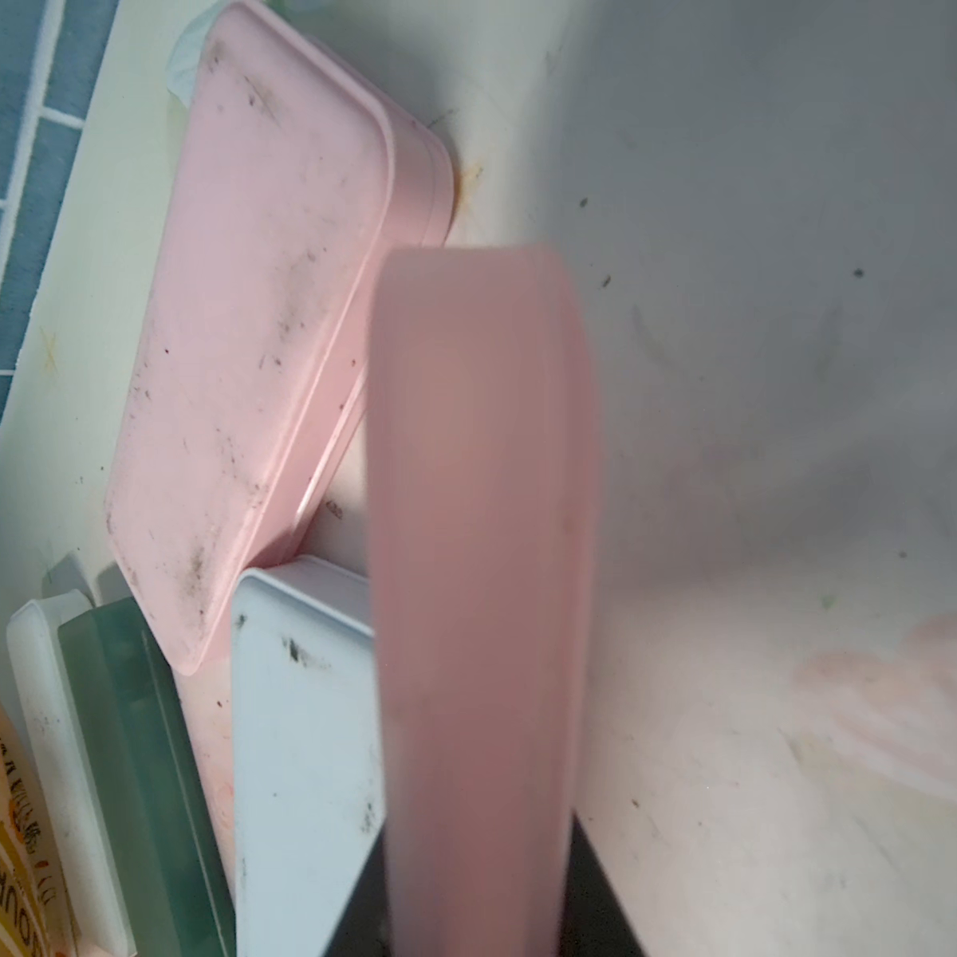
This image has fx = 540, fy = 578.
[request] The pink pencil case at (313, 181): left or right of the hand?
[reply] Left.
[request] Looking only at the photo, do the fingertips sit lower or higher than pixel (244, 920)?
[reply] The fingertips are higher in the photo.
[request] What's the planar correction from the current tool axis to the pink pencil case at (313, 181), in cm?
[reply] It's 3.9 cm to the left and 9.3 cm up in the gripper's frame.
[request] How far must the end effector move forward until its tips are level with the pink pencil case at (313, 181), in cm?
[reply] 8.8 cm more.
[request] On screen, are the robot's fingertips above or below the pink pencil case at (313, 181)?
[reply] In the picture, the robot's fingertips are below the pink pencil case at (313, 181).
